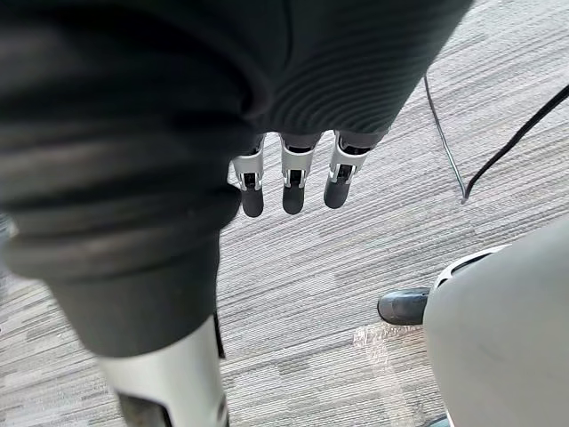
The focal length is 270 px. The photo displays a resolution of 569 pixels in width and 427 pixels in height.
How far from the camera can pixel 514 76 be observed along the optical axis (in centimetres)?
52.6

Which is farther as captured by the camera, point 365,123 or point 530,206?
point 530,206

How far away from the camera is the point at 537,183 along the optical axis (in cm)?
48.4

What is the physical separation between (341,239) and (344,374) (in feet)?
0.880

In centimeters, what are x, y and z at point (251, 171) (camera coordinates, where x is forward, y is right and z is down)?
(14.0, -1.4, -2.8)

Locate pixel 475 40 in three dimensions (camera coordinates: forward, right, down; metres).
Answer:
(0.564, 0.421, -0.391)

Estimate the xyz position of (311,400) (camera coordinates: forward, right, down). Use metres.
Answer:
(0.543, 0.069, 0.358)

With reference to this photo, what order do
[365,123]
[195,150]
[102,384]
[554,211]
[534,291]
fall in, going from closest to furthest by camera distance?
[195,150]
[365,123]
[534,291]
[554,211]
[102,384]

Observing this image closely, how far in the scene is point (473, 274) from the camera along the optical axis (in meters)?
0.153

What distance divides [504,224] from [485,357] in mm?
487

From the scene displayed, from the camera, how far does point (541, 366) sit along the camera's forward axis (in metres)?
0.100

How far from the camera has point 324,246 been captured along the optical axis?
1.941 ft

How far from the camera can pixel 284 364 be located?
0.572m

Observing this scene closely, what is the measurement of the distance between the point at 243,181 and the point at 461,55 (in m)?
0.677

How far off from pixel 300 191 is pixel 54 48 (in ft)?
0.464

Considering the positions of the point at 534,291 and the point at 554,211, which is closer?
the point at 534,291

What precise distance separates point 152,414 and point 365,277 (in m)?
0.536

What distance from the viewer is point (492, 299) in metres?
0.126

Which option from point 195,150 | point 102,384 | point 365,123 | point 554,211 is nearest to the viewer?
point 195,150

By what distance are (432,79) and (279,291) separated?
1.870 feet

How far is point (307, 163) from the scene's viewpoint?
5.74 inches

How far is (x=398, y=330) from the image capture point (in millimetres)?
515

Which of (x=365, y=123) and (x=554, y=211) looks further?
(x=554, y=211)
